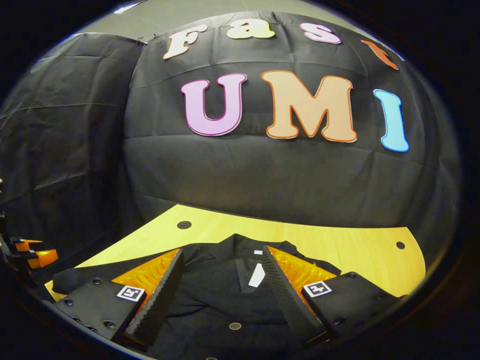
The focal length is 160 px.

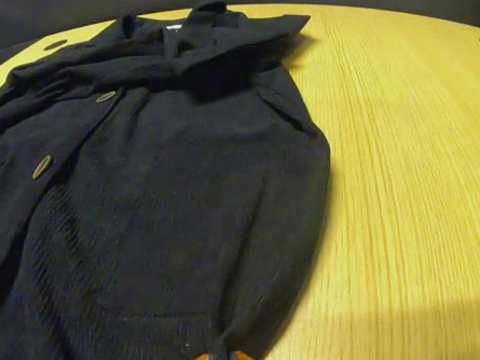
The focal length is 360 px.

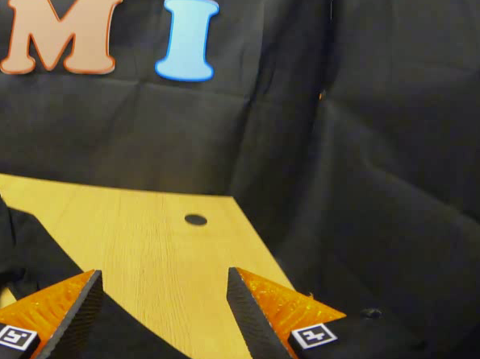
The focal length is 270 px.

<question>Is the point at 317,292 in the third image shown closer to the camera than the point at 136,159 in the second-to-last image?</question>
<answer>No</answer>
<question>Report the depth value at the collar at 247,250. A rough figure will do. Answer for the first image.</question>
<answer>45 cm</answer>
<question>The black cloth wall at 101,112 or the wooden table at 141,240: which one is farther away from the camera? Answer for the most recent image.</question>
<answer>The black cloth wall</answer>
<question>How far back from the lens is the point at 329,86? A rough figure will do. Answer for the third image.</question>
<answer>95 cm</answer>
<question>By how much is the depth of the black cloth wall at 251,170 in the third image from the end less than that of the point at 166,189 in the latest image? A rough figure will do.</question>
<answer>17 cm</answer>
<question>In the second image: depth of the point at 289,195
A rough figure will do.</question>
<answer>21 cm</answer>
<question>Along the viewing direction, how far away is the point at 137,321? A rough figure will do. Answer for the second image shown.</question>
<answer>15 cm</answer>
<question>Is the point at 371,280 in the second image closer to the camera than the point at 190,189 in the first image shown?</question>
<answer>Yes</answer>
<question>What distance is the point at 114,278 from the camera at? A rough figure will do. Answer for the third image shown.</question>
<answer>34 cm</answer>
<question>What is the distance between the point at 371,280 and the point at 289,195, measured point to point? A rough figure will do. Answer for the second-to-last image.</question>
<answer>8 cm</answer>
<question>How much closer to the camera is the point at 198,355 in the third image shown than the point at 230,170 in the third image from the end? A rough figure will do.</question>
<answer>43 cm</answer>
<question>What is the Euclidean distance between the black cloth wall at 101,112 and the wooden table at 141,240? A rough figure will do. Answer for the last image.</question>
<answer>49 cm</answer>
